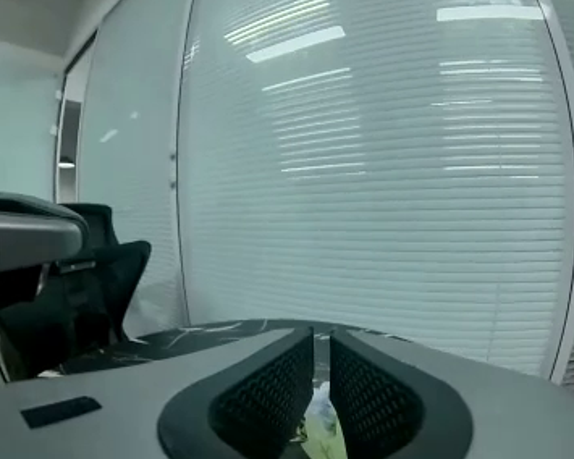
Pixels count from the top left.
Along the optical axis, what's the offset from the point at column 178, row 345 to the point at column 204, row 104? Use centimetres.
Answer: 22.2cm
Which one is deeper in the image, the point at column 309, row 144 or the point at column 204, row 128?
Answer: The point at column 204, row 128
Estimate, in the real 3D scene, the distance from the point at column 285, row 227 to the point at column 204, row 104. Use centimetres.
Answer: 47.0cm
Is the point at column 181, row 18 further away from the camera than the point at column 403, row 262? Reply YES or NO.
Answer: YES
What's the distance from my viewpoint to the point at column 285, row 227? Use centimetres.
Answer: 61.1cm
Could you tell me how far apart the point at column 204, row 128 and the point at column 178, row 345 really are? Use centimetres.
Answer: 59.2cm
